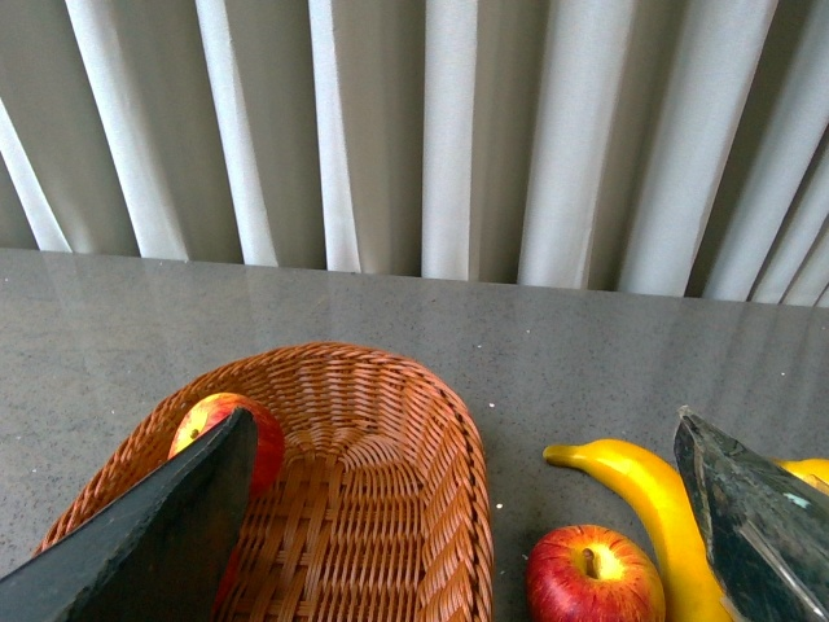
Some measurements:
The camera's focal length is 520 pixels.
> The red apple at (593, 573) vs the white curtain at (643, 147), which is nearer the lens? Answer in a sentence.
The closer one is the red apple.
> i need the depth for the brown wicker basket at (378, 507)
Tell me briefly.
35.5 cm from the camera.
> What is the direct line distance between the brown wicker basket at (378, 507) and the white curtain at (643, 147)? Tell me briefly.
50.7 cm
